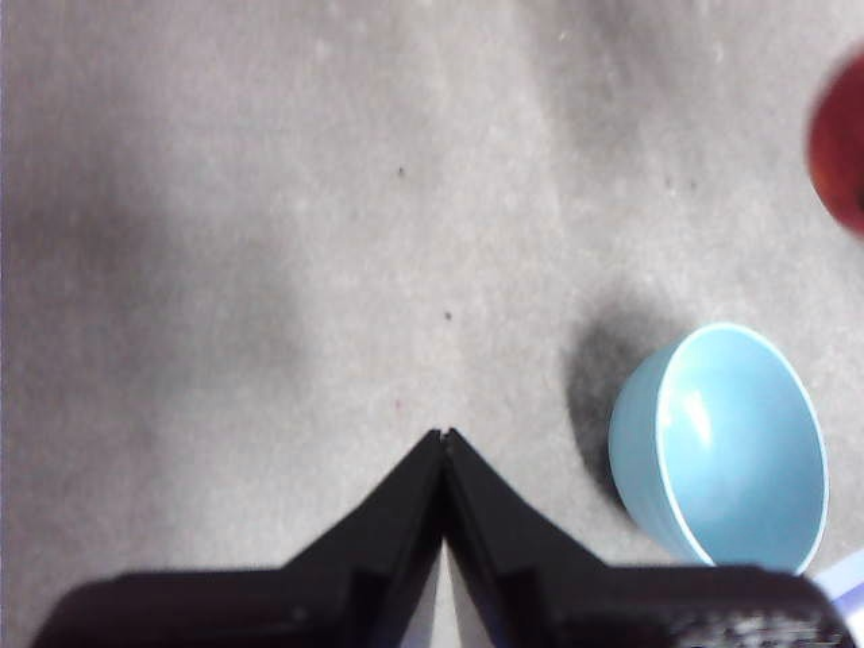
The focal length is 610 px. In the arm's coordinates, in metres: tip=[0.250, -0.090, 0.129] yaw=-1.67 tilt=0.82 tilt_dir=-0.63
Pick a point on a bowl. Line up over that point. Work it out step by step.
Bowl: pixel (721, 454)
Where the gripper would land: (296, 485)
Offset right in the picture ~ 0.235 m
Offset up in the picture ~ 0.022 m
Picture right, in the arm's axes = (cos(yaw), sin(yaw)) = (cos(-1.67), sin(-1.67)) = (-0.099, -0.995)
Picture up, in the arm's axes = (-sin(yaw), cos(yaw)) = (0.995, -0.099)
Move = offset right * picture right + offset up * picture up = 0.235 * (-0.099, -0.995) + 0.022 * (0.995, -0.099) = (-0.001, -0.236) m
New position = tip + move = (0.250, -0.090) + (-0.001, -0.236) = (0.249, -0.326) m
Distance to move = sqrt((-0.001)**2 + (-0.236)**2) = 0.236 m
Lined up before moving (within 0.02 m)? 0.236 >= 0.02, so no
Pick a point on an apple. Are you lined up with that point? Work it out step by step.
Apple: pixel (843, 142)
Where the gripper would land: (296, 485)
Offset right in the picture ~ 0.154 m
Offset up in the picture ~ 0.115 m
Picture right, in the arm's axes = (cos(yaw), sin(yaw)) = (cos(-1.67), sin(-1.67)) = (-0.099, -0.995)
Picture up, in the arm's axes = (-sin(yaw), cos(yaw)) = (0.995, -0.099)
Move = offset right * picture right + offset up * picture up = 0.154 * (-0.099, -0.995) + 0.115 * (0.995, -0.099) = (0.099, -0.165) m
New position = tip + move = (0.250, -0.090) + (0.099, -0.165) = (0.349, -0.255) m
Distance to move = sqrt(0.099**2 + (-0.165)**2) = 0.192 m
Lined up (within 0.02 m)? 0.192 >= 0.02, so no
